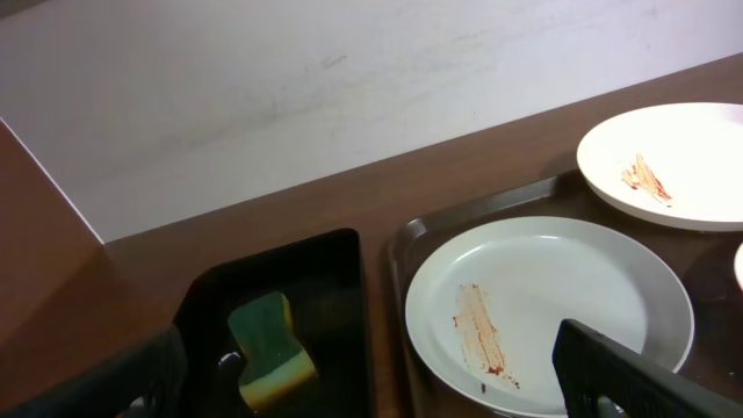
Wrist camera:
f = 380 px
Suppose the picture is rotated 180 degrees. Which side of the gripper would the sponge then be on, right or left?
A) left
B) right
B)
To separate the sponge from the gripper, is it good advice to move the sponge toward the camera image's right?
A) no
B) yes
A)
